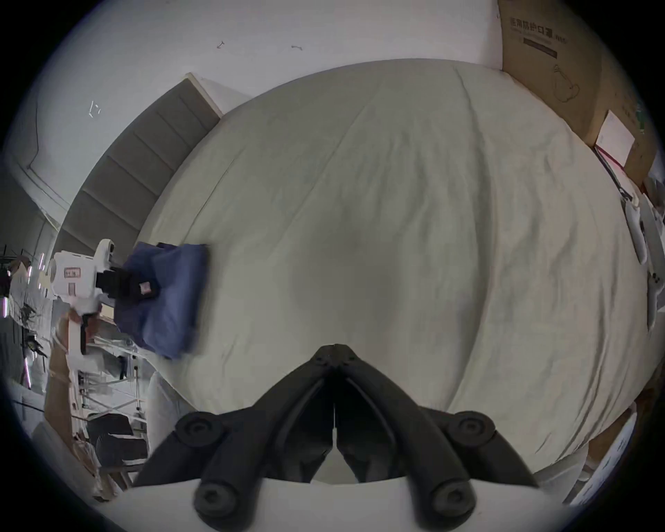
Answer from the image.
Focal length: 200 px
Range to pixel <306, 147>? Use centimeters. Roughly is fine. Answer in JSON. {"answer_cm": 30}
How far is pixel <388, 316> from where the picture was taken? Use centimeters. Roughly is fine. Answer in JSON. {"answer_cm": 16}
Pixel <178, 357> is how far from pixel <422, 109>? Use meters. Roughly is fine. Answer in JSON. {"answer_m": 0.58}
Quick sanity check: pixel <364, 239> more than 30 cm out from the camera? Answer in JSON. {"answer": false}
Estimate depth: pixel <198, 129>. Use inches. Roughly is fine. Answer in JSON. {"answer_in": 27}
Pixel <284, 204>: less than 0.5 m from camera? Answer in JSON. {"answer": true}
